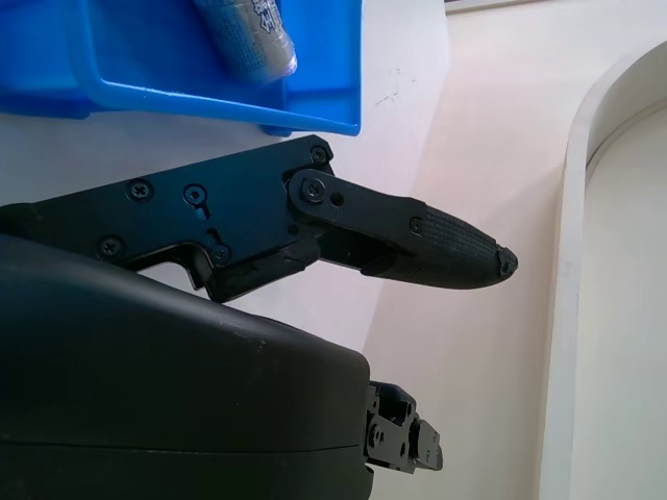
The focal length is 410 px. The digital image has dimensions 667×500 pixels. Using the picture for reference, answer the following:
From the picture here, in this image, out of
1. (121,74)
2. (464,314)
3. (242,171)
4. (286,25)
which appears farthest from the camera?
(464,314)

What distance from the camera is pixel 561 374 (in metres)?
0.611

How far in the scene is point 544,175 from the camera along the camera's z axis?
3.093 feet

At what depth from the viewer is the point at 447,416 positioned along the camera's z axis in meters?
0.801

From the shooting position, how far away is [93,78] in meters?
0.138

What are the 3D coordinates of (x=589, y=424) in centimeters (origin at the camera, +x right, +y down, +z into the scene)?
(42.8, 30.1, 70.3)

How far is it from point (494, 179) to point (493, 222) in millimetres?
115

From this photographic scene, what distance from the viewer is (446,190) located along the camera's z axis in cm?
101.7

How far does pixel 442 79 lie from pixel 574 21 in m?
0.478

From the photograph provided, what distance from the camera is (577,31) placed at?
3.308ft

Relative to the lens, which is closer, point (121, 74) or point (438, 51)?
point (121, 74)

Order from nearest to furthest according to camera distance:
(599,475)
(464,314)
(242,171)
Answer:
(242,171) → (599,475) → (464,314)

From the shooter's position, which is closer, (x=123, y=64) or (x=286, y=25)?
(x=123, y=64)

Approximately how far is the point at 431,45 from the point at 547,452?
0.698m

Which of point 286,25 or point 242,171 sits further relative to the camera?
point 286,25

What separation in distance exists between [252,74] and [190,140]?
6.1 centimetres

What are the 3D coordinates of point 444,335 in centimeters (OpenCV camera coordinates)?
(21.7, 18.1, 87.1)

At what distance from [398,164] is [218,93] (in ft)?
1.325

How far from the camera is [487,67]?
109.3 cm

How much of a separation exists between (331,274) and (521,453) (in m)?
0.541

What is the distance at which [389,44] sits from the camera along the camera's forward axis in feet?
1.885

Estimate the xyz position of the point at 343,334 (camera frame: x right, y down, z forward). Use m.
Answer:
(0.002, 0.105, 0.515)

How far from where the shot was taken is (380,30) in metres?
0.544
